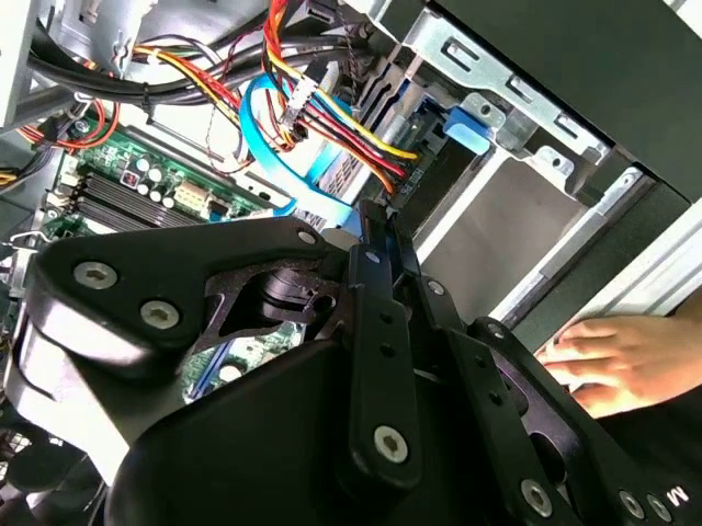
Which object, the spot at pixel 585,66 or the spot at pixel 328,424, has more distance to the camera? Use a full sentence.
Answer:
Depth comparison of the spot at pixel 585,66 and the spot at pixel 328,424: the farther is the spot at pixel 585,66.
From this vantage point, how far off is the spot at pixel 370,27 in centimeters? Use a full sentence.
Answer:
The camera is separated from the spot at pixel 370,27 by 24.0 cm.
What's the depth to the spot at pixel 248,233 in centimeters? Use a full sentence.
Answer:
From where the picture was taken, the spot at pixel 248,233 is about 10.2 cm away.
